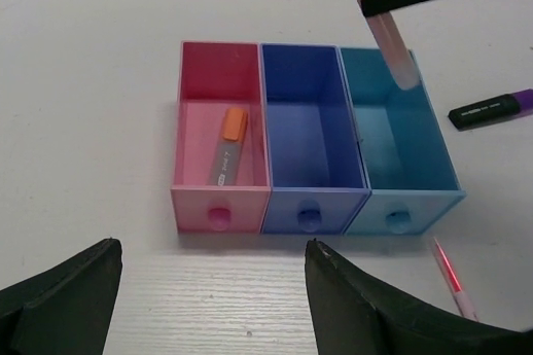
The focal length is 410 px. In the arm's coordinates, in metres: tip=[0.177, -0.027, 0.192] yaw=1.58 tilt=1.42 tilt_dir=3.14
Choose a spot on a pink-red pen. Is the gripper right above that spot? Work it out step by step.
Pink-red pen: pixel (465, 307)
Going straight down, the gripper lands at: (200, 350)
Offset right in the image ≈ 0.216 m
Offset up in the image ≈ 0.035 m
Image right, in the arm's axes = (cos(yaw), sin(yaw)) = (cos(1.58), sin(1.58)) = (-0.009, 1.000)
Image up, in the arm's axes = (-sin(yaw), cos(yaw)) = (-1.000, -0.009)
Move = offset right × image right + offset up × image up = 0.216 × (-0.009, 1.000) + 0.035 × (-1.000, -0.009) = (-0.037, 0.216) m
New position = tip + move = (0.177, -0.027) + (-0.037, 0.216) = (0.140, 0.189) m
Length of the move = √((-0.037)² + 0.216²) = 0.219 m
Lined up (within 0.02 m)? 0.219 ≥ 0.02, so no
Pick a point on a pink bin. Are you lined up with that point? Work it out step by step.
Pink bin: pixel (220, 73)
Going straight down, the gripper lands at: (200, 350)
Offset right in the image ≈ 0.009 m
Offset up in the image ≈ 0.261 m
Image right, in the arm's axes = (cos(yaw), sin(yaw)) = (cos(1.58), sin(1.58)) = (-0.009, 1.000)
Image up, in the arm's axes = (-sin(yaw), cos(yaw)) = (-1.000, -0.009)
Move = offset right × image right + offset up × image up = 0.009 × (-0.009, 1.000) + 0.261 × (-1.000, -0.009) = (-0.261, 0.007) m
New position = tip + move = (0.177, -0.027) + (-0.261, 0.007) = (-0.084, -0.020) m
Length of the move = √((-0.261)² + 0.007²) = 0.261 m
Lined up (within 0.02 m)? 0.261 ≥ 0.02, so no
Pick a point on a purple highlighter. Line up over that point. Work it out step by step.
Purple highlighter: pixel (499, 107)
Going straight down, the gripper lands at: (200, 350)
Offset right in the image ≈ 0.312 m
Offset up in the image ≈ 0.250 m
Image right, in the arm's axes = (cos(yaw), sin(yaw)) = (cos(1.58), sin(1.58)) = (-0.009, 1.000)
Image up, in the arm's axes = (-sin(yaw), cos(yaw)) = (-1.000, -0.009)
Move = offset right × image right + offset up × image up = 0.312 × (-0.009, 1.000) + 0.250 × (-1.000, -0.009) = (-0.253, 0.310) m
New position = tip + move = (0.177, -0.027) + (-0.253, 0.310) = (-0.076, 0.283) m
Length of the move = √((-0.253)² + 0.310²) = 0.400 m
Lined up to begin with (within 0.02 m)? 0.400 ≥ 0.02, so no
